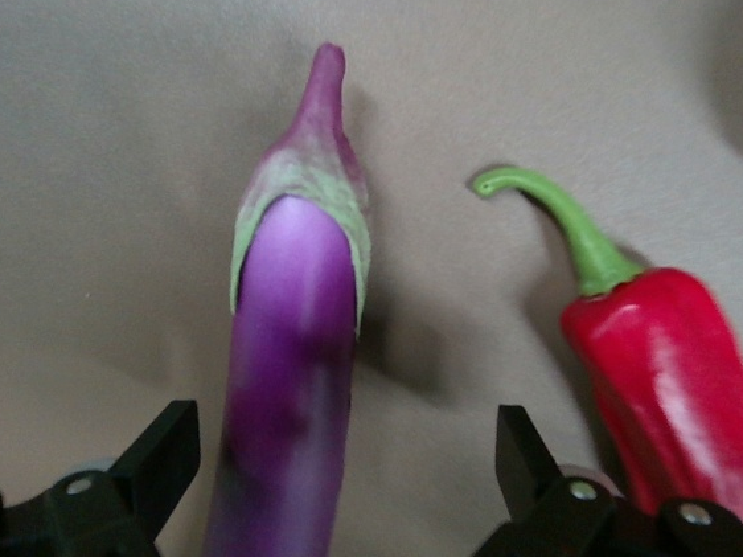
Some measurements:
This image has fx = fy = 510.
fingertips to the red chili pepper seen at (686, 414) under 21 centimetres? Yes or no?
Yes

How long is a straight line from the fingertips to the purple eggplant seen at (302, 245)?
7.7 centimetres

